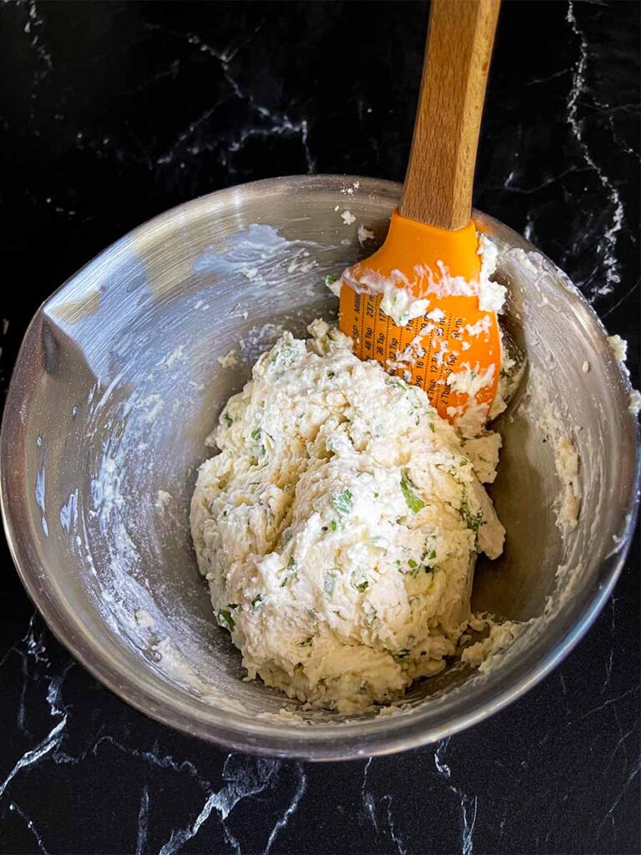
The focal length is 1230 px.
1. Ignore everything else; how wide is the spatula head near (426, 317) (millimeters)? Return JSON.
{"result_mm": 49}
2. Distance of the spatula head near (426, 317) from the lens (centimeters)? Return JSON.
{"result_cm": 43.1}
